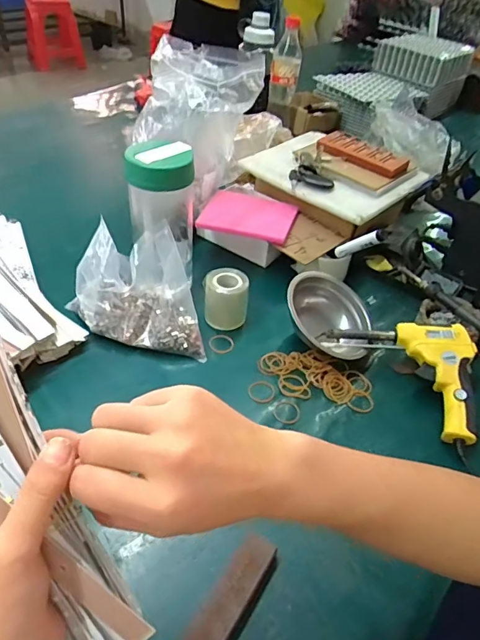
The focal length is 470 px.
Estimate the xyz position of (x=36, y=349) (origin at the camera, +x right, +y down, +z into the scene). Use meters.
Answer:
(-0.238, 0.034, 0.543)

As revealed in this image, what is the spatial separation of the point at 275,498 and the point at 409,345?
15.14 inches

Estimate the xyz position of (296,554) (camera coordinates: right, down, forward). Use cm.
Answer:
(5.1, 21.2, 42.1)

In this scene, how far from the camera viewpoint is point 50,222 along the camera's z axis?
80.6 cm

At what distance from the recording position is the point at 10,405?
0.762ft

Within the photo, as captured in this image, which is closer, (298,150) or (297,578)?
(297,578)

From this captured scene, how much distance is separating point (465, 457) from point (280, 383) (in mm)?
218

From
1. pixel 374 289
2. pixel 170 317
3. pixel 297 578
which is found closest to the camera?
pixel 297 578

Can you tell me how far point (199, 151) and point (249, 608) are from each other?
64.0 cm

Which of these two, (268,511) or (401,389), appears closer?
(268,511)

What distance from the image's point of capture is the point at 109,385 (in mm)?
559

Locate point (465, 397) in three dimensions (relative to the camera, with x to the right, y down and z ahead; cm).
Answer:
(25.5, 8.7, 52.6)

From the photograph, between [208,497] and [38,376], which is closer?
[208,497]

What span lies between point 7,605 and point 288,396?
1.254ft

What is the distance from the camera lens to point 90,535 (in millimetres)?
256

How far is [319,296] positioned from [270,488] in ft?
1.347

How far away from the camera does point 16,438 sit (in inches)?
9.25

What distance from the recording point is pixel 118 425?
0.245 metres

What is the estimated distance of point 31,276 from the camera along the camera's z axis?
0.650 meters

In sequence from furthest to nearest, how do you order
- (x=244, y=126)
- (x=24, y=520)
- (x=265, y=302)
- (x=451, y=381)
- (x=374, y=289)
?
(x=244, y=126)
(x=374, y=289)
(x=265, y=302)
(x=451, y=381)
(x=24, y=520)

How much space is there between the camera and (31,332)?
530 mm

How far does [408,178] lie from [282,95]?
0.510 m

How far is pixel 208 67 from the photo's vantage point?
761mm
